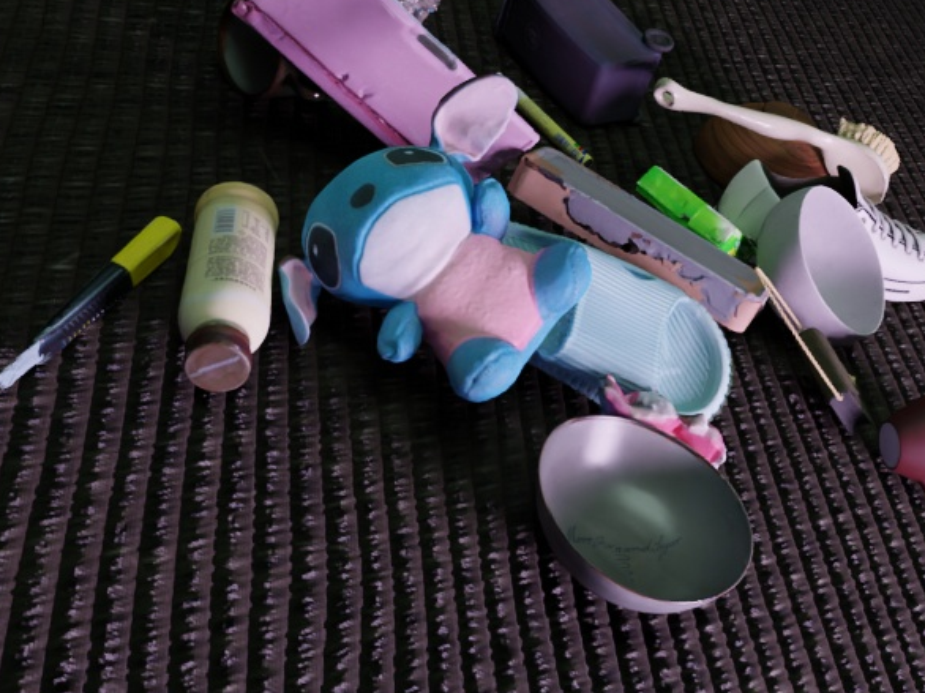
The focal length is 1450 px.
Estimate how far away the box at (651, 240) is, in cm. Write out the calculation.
Opposite edges: (518, 163), (759, 310)
True span ≈ 22.5 cm
Apparent span = √((759 - 518)² + (310 - 163)²) = 282 px
Depth = focal length · true span / apparent span = 1450 · 22.5 / 282 = 115.7 cm
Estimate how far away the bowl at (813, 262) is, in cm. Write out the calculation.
Opposite edges: (825, 186), (825, 336)
True span ≈ 12.6 cm
Apparent span = 336 - 186 = 150 px
Depth = focal length · true span / apparent span = 1450 · 12.6 / 150 = 121.8 cm
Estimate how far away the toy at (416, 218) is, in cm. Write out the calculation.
Opposite edges: (280, 281), (515, 105)
True span ≈ 19.6 cm
Apparent span = √((515 - 280)² + (281 - 105)²) = 294 px
Depth = focal length · true span / apparent span = 1450 · 19.6 / 294 = 96.7 cm
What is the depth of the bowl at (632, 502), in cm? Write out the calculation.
Opposite edges: (540, 518), (748, 518)
True span ≈ 13.0 cm
Apparent span = 748 - 540 = 208 px
Depth = focal length · true span / apparent span = 1450 · 13.0 / 208 = 90.6 cm
